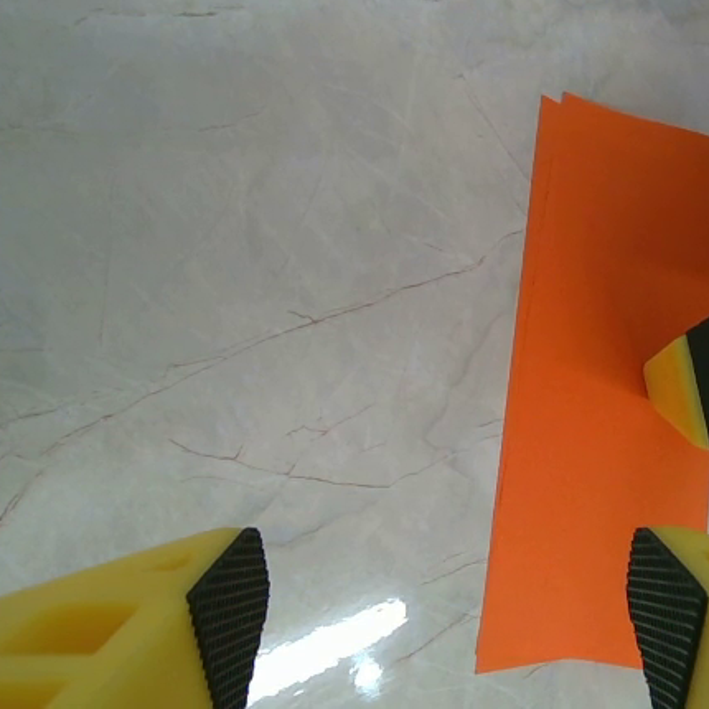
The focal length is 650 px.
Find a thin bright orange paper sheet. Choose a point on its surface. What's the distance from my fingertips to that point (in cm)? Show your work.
Where the fingertips would meet: at (446, 560), depth: about 9.3 cm
Thin bright orange paper sheet: at (632, 193), depth: about 25.1 cm
Ahead = object depth - fingertip depth = 25.1 - 9.3 = 15.8 cm
Right of the fingertips: about 7.4 cm
Down from the fingertips: about -8.2 cm
Distance = sqrt(ahead^2 + right^2 + down^2) = sqrt(15.8^2 + 7.4^2 + (-8.2)^2) = 19.3 cm
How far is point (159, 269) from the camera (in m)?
0.15
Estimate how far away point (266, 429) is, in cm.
16.2
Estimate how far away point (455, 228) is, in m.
0.20
